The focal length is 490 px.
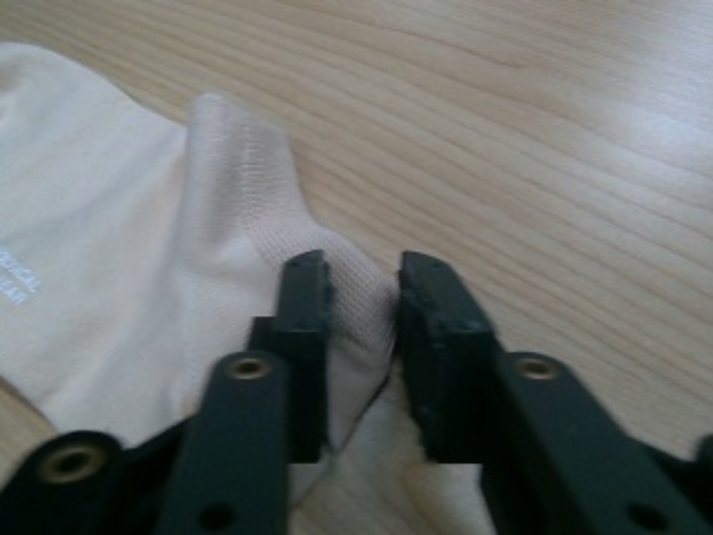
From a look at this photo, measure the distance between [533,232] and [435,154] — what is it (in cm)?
3.6

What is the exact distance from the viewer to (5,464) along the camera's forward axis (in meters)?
0.096

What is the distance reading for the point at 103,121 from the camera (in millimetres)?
140

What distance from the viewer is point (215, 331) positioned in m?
0.091

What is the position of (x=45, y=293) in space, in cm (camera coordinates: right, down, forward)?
(-6.5, 0.5, 9.6)

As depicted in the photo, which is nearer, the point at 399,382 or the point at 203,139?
the point at 399,382

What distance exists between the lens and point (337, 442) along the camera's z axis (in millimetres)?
90

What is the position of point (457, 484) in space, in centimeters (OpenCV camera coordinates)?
(2.0, 4.3, 9.7)

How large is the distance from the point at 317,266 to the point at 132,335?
3.9 cm

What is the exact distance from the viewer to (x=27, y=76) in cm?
15.3

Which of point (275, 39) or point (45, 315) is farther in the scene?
point (275, 39)

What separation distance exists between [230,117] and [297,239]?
46 mm

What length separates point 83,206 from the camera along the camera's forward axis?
0.376 ft

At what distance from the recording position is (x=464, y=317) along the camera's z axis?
7.6 cm

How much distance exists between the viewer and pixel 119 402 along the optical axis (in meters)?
0.085

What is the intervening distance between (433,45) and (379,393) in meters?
0.127
